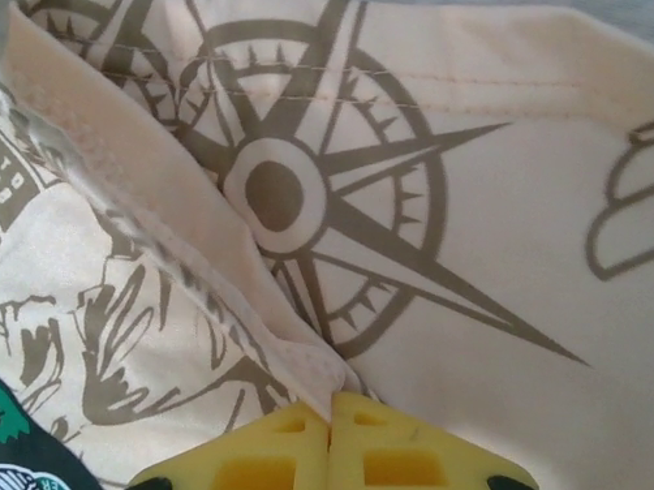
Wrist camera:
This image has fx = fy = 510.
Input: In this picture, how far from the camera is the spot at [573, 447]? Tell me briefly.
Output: 10.5 cm from the camera.
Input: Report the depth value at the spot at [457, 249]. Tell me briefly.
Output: 11.0 cm.
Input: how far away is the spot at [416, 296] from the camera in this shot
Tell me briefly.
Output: Depth: 11.3 cm.
